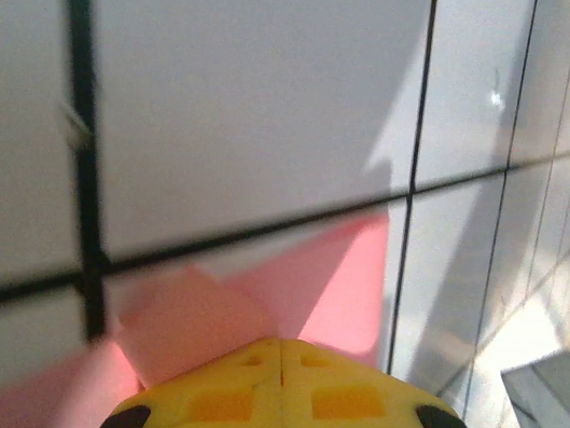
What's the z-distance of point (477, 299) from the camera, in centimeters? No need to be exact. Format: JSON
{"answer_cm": 21}
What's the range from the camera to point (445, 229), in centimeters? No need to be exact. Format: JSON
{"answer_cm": 16}
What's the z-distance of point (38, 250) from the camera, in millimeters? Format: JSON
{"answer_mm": 55}
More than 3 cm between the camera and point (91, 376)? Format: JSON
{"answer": true}
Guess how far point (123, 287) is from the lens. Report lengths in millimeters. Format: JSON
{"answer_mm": 65}
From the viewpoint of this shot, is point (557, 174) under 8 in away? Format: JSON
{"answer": false}
